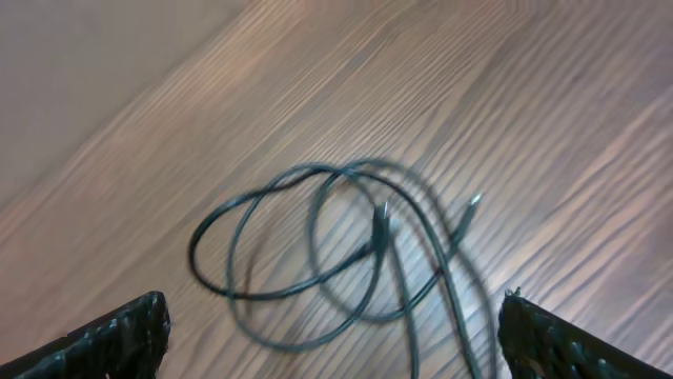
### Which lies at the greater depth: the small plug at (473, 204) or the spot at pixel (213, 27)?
the spot at pixel (213, 27)

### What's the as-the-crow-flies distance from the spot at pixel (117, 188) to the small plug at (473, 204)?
327 millimeters

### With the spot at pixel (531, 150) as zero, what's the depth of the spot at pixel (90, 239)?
52 millimeters

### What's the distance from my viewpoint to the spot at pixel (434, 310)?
237 millimeters

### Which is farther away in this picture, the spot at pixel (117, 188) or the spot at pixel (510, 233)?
the spot at pixel (117, 188)

